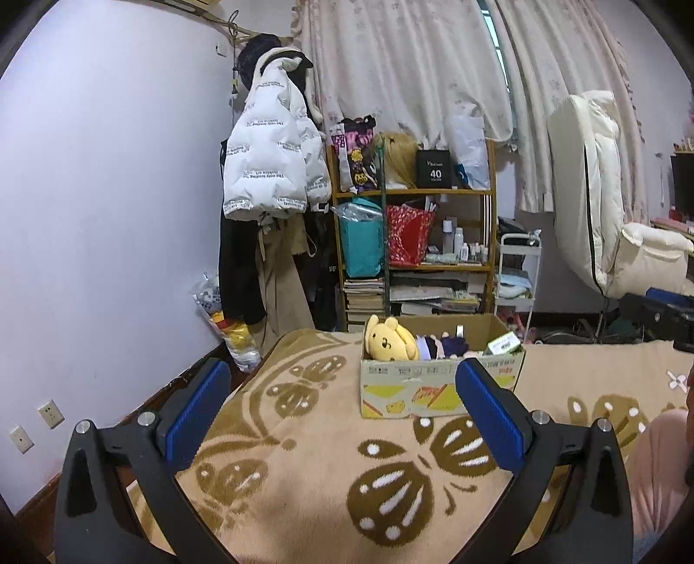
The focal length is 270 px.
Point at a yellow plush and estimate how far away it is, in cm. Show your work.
Position in the image: (389, 341)
Opposite edges: (365, 338), (414, 338)
Size in the image = 414 - 365 = 49 px
Physical size ~ 7.1 cm
Distance = focal length * physical size / size in the image = 270 * 7.1 / 49 = 39.1 cm
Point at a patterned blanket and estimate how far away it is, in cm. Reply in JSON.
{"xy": [290, 477], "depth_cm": 27.8}
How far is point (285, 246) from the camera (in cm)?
113.2
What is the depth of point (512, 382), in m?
0.33
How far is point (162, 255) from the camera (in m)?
0.94
